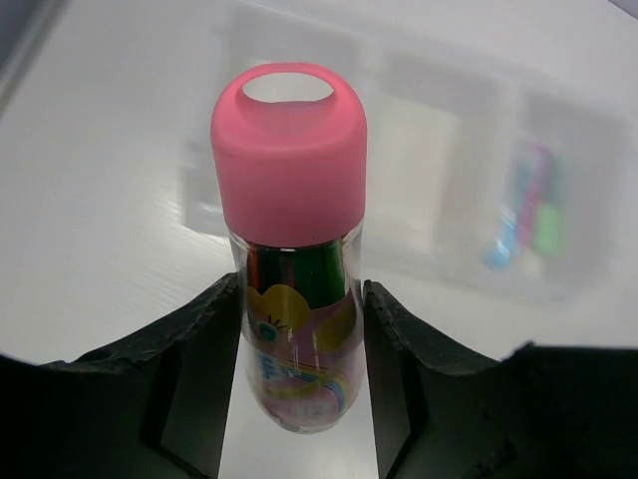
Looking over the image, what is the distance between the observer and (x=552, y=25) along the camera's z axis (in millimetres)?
423

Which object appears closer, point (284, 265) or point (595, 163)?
point (284, 265)

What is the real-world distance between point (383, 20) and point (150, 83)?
0.24 m

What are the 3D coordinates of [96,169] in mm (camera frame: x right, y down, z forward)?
(-197, -65, 343)

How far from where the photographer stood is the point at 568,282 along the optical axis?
1.349ft

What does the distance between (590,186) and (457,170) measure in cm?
16.0

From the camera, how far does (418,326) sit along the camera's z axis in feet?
0.32

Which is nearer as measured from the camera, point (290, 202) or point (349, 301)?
point (290, 202)

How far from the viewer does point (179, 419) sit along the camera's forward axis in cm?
8.0

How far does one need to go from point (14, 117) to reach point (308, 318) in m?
0.36

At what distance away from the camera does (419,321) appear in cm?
10.0

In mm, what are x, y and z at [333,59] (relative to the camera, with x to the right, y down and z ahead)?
(14, -179, 381)

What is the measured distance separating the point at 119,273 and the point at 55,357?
0.09 meters

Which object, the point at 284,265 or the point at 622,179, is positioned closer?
the point at 284,265

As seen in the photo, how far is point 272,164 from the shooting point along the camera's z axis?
0.10m

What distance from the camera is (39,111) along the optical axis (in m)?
0.34

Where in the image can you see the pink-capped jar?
(291, 160)

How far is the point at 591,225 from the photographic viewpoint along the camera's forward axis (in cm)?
41.8
